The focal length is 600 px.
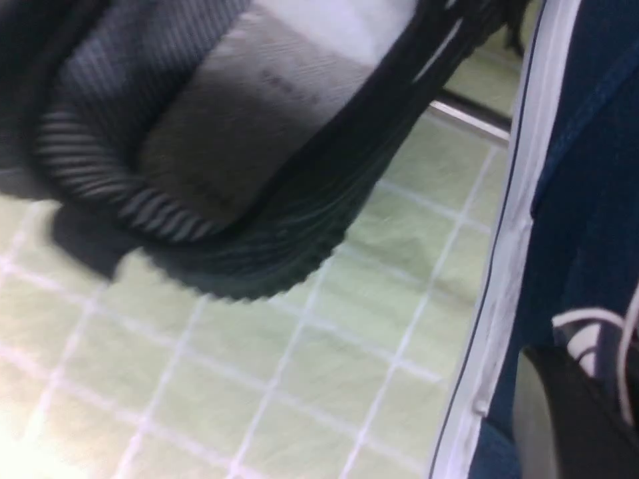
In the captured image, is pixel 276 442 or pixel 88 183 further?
pixel 276 442

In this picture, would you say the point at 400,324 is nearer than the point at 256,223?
No

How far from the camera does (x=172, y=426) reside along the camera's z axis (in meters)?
0.294

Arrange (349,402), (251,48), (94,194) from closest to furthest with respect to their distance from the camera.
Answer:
(94,194) → (251,48) → (349,402)

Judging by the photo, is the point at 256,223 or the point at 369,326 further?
the point at 369,326

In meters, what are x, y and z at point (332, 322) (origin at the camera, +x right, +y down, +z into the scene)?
(0.006, 0.040, 0.291)

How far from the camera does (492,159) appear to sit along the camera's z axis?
0.294 meters

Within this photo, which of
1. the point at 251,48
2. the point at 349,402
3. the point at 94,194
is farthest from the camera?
the point at 349,402

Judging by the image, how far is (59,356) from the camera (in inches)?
11.90

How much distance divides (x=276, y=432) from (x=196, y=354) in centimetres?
5.4

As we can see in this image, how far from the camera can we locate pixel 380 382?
286mm

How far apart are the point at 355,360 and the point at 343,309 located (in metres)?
0.025

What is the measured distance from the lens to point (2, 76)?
0.571 ft

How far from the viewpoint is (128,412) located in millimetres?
296

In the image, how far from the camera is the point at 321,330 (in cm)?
29.1

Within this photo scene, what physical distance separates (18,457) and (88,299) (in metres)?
0.084

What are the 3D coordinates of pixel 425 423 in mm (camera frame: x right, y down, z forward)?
(50, 87, 282)

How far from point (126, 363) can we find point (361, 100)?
198mm

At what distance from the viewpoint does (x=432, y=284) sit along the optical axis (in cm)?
28.8

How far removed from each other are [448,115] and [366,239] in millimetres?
84

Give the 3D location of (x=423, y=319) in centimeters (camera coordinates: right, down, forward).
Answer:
(4.9, 3.8, 28.7)

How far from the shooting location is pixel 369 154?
0.563ft

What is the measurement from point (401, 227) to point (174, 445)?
15.2cm
